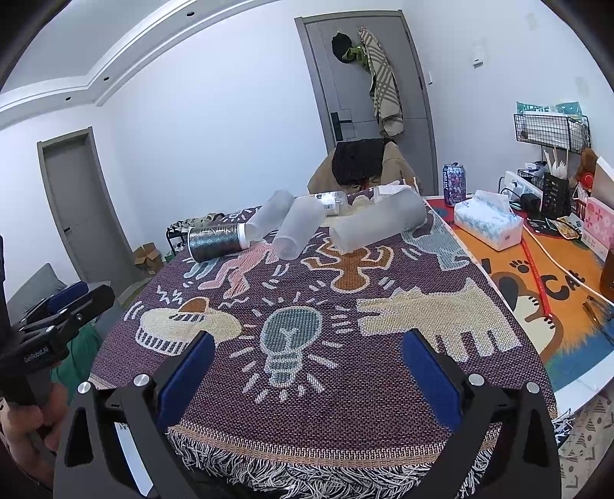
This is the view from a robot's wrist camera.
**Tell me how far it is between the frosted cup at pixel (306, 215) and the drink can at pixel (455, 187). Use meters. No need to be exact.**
0.40 m

